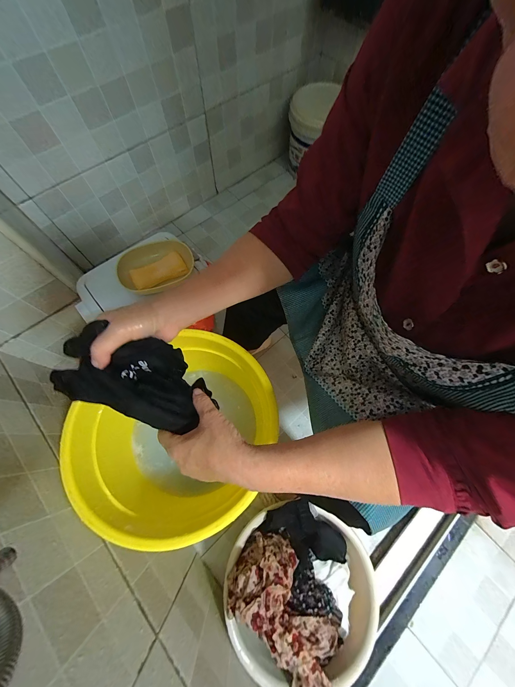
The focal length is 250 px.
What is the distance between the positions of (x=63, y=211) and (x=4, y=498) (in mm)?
817

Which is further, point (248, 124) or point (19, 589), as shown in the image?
point (248, 124)

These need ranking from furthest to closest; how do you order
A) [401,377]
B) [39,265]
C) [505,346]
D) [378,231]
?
[39,265] > [401,377] > [378,231] > [505,346]

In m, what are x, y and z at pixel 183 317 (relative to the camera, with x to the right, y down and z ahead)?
(-0.096, -0.034, 0.323)

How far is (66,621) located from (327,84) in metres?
1.68

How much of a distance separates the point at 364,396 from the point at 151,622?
1.536 feet

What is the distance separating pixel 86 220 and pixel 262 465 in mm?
993

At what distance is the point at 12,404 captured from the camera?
1.479 feet

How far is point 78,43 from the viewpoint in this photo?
0.60 meters

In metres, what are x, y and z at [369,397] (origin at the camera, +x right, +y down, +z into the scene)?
(0.159, 0.077, 0.352)

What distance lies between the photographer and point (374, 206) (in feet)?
0.80

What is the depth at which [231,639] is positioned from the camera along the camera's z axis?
19.52 inches

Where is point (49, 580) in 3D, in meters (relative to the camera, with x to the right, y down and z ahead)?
(-0.248, 0.281, 0.294)

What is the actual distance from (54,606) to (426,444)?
44.7 cm

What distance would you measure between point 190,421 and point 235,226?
3.663 ft

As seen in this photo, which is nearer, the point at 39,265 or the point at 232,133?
the point at 39,265

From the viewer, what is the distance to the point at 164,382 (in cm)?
31.8

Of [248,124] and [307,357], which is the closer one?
[307,357]

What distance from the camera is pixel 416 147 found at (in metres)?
0.19

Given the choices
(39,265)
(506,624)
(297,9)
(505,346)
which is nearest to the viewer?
(505,346)

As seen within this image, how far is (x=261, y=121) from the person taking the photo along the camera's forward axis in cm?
108.5

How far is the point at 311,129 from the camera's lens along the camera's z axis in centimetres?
108.0

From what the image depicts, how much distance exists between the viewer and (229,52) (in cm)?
83.2
